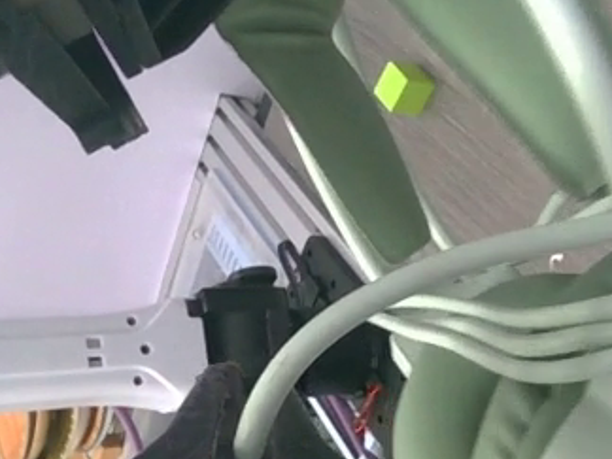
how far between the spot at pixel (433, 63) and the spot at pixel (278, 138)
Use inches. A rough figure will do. ~8 in
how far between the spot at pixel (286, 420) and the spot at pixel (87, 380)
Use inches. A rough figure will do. ~14 in
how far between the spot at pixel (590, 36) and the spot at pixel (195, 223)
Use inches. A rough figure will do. ~28 in
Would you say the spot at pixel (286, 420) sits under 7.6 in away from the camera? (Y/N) Y
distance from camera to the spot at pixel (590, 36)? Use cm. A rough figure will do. ~12 cm
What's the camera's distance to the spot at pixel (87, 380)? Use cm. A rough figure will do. ~45 cm
